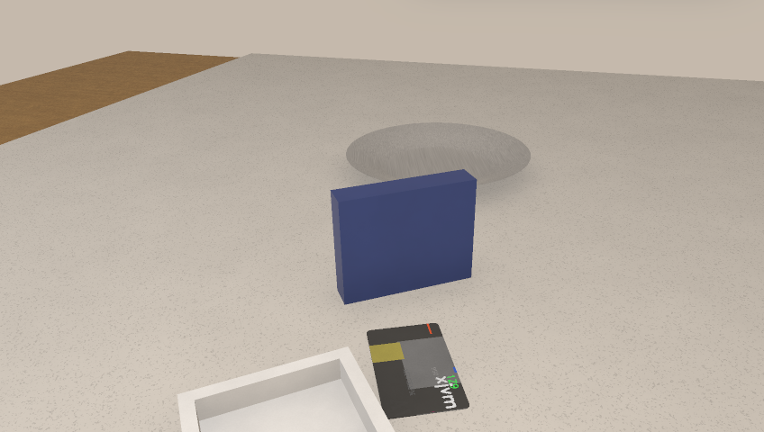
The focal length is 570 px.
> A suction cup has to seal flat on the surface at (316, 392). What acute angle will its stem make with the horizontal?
90°
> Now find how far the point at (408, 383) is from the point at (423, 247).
0.119 metres
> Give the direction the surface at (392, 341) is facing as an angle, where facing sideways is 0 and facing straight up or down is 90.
90°
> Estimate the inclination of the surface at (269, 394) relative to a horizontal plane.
89°
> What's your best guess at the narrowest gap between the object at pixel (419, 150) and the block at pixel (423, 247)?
0.112 metres
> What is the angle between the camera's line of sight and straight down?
63°
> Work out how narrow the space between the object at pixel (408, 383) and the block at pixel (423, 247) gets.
0.038 metres
